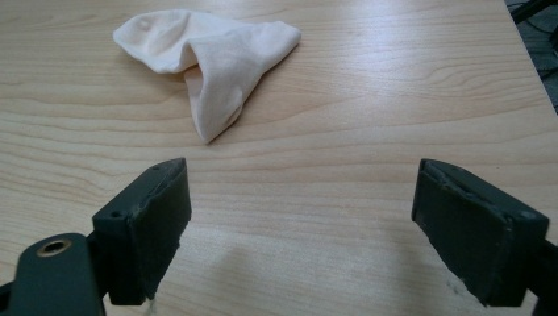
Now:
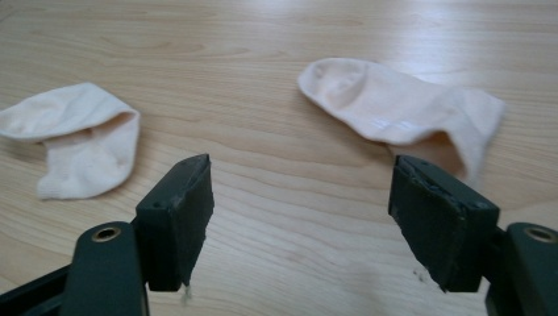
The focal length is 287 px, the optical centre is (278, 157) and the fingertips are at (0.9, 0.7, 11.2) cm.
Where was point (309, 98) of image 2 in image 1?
[123, 48]
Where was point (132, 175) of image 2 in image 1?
out of view
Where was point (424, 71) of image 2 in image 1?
[249, 15]
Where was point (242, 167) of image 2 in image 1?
[49, 118]
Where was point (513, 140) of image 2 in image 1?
[304, 62]
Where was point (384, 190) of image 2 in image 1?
[173, 119]
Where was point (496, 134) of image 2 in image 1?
[289, 59]
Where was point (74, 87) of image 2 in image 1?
out of view
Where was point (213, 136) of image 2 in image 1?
[32, 94]
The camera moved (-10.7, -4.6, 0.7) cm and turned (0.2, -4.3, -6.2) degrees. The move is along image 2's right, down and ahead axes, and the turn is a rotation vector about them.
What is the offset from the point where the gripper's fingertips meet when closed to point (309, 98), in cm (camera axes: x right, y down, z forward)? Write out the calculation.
Same point in image 1: (123, 48)
Lens distortion: small
Corrected for the turn = (123, 48) rotated by (-0.2, 4.3, 6.2) degrees = (162, 39)
Disparity in x = 162 - 309 = -147 px
Pixels from centre = 162 - 278 = -116 px
Depth = (focal length × move right - pixels from centre × move ahead) / disparity = (287 × (-10.7) - (-116) × 0.7) / (-147) = (-3070.9 - (-81.2)) / (-147) = -2989.7 / (-147) = 20.3 cm
Right of the camera = (x - centre x) × depth / focal length = (309 - 278) × 20.3 / 287 = 2.2 cm
Down from the camera = (y - centre y) × depth / focal length = (98 - 157) × 20.3 / 287 = -4.2 cm
Offset = (right, down, depth) - fingertips = (2.2, -4.2, 20.3) - (0.9, 0.7, 11.2) = (1.3, -4.9, 9.1) cm
Between the fingers? no
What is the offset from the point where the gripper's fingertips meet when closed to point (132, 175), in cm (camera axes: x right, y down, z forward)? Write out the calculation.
Same point in image 1: out of view, so can't triangulate
Depth by eye ≈ 19.6 cm
Right of the camera = (x - centre x) × depth / focal length = (132 - 278) × 19.6 / 287 = -10.0 cm
Down from the camera = (y - centre y) × depth / focal length = (175 - 157) × 19.6 / 287 = 1.2 cm
Offset = (right, down, depth) - fingertips = (-10.0, 1.2, 19.6) - (0.9, 0.7, 11.2) = (-10.9, 0.5, 8.4) cm
Between the fingers? no
